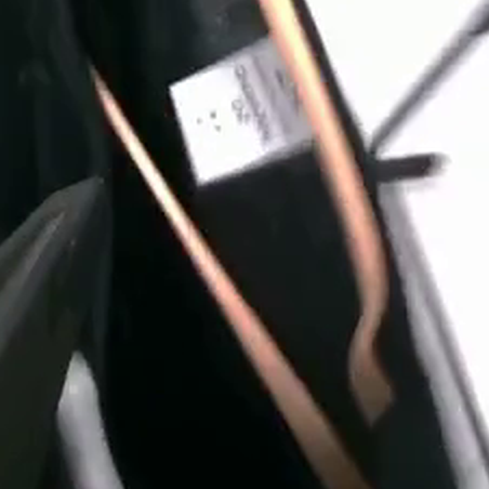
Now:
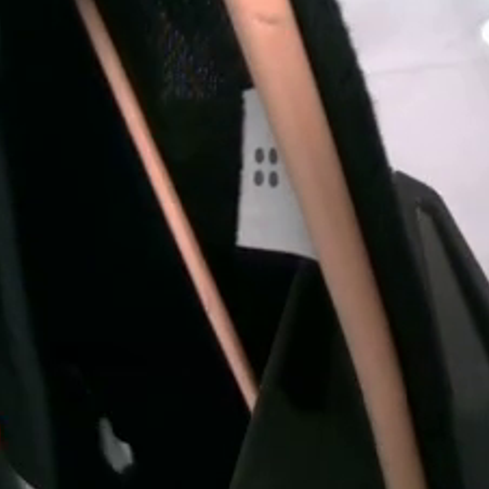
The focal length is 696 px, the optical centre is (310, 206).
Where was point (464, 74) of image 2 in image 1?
out of view
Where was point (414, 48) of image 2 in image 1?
out of view
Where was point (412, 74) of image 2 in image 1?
out of view
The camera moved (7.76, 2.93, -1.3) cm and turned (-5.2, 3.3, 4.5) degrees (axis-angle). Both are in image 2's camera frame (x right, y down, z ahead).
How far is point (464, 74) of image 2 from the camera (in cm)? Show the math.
Match in image 1: out of view, so can't triangulate
Depth by eye ≈ 146.1 cm
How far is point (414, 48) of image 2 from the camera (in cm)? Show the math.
Match in image 1: out of view, so can't triangulate
Depth by eye ≈ 144.2 cm
